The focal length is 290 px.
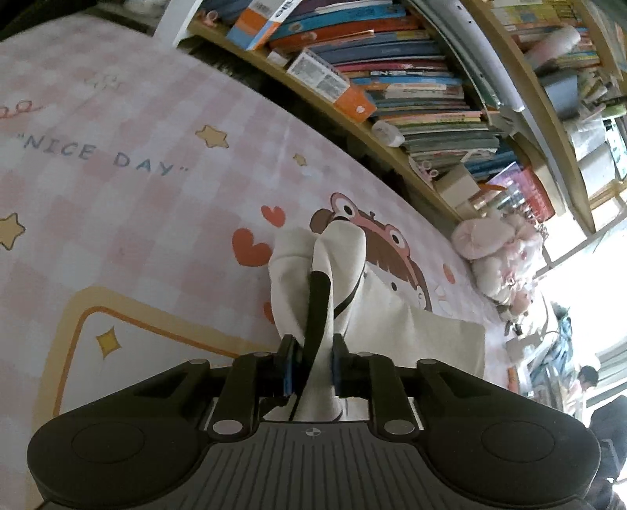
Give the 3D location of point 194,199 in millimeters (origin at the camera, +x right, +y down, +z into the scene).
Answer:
(-89, -52, 199)

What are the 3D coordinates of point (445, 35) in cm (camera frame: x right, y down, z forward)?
(18.8, -33.6, 28.6)

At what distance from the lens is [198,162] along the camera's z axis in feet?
0.715

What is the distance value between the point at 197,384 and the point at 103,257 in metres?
0.114

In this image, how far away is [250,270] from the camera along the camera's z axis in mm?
202

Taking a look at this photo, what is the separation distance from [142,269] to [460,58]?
47.3 cm

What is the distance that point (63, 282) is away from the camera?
0.374ft

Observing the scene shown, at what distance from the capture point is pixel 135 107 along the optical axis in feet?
0.651

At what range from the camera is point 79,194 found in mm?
138

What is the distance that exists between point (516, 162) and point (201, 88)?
59.1cm

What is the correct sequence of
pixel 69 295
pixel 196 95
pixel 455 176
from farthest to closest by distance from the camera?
pixel 455 176
pixel 196 95
pixel 69 295

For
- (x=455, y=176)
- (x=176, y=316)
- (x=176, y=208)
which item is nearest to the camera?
(x=176, y=316)

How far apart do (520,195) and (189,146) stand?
640mm

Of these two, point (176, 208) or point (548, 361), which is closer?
point (176, 208)

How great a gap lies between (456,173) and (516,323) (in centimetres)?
38.1

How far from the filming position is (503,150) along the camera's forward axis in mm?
474

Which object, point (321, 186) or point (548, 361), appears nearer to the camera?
point (321, 186)

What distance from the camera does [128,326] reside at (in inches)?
5.14

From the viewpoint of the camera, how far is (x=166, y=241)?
0.556 ft

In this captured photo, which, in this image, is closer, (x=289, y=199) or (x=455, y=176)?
(x=289, y=199)

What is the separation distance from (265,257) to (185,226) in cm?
6.4

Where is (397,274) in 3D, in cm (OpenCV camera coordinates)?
(9.6, 0.6, 33.2)

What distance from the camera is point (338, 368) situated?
105mm
